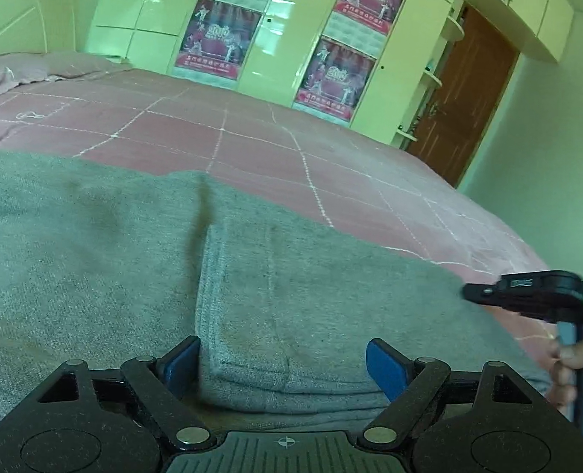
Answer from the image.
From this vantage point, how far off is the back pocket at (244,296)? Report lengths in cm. 18 centimeters.
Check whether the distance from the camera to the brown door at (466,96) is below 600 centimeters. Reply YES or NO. YES.
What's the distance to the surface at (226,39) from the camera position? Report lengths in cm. 158 centimeters.
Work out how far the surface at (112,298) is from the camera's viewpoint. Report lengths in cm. 15 centimeters.
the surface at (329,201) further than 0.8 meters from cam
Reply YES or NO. NO.
